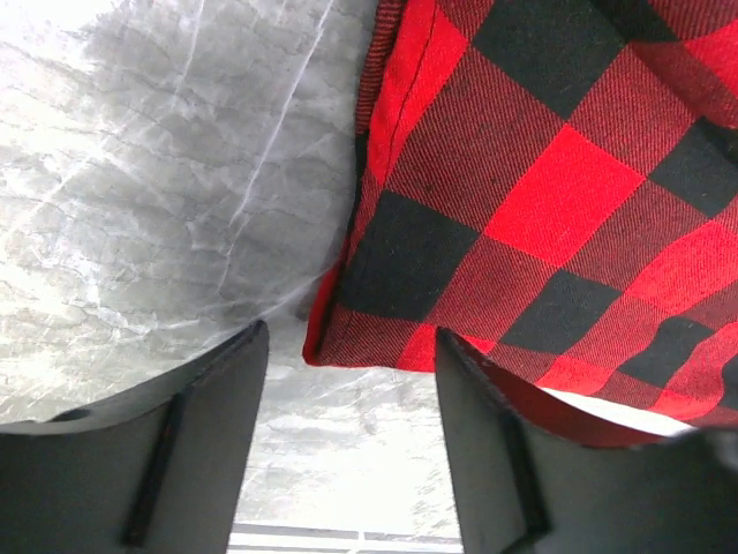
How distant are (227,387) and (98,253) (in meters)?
0.05

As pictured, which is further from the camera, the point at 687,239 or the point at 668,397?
the point at 668,397

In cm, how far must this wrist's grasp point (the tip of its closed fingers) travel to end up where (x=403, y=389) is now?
5.4

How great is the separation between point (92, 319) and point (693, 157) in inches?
7.36

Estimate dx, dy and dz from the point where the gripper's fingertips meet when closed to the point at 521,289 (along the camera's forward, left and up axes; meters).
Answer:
(0.012, -0.061, 0.014)

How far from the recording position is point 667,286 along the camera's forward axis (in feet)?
0.58

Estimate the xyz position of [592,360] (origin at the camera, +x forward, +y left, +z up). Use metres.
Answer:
(0.202, -0.101, -0.036)

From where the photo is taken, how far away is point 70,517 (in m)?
0.06

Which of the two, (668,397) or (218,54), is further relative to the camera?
(668,397)

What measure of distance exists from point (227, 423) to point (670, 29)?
138mm

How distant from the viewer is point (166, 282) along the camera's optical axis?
0.13 metres

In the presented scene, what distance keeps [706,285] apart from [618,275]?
4.7 centimetres

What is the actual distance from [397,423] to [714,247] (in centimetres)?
14.5

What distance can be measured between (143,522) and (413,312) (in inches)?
4.07

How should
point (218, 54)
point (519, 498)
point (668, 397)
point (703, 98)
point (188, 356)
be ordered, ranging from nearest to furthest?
point (519, 498)
point (218, 54)
point (703, 98)
point (188, 356)
point (668, 397)

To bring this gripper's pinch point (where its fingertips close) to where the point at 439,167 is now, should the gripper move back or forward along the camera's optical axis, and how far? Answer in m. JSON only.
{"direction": "back", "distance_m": 0.028}

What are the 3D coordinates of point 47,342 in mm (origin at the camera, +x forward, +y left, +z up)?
(133, 95, -18)

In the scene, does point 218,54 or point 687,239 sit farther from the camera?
point 687,239

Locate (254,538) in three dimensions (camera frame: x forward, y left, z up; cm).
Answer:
(25.1, 6.4, -14.5)

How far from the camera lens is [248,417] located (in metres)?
0.12

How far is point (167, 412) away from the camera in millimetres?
77

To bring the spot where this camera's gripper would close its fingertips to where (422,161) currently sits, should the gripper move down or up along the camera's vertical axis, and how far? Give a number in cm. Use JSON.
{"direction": "up", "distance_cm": 4.9}

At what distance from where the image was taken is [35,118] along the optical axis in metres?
0.09

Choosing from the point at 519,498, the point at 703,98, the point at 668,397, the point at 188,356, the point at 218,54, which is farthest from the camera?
the point at 668,397

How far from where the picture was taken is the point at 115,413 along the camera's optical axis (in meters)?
0.07

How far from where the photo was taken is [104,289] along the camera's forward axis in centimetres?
12.5

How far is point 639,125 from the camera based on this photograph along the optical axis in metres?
0.13
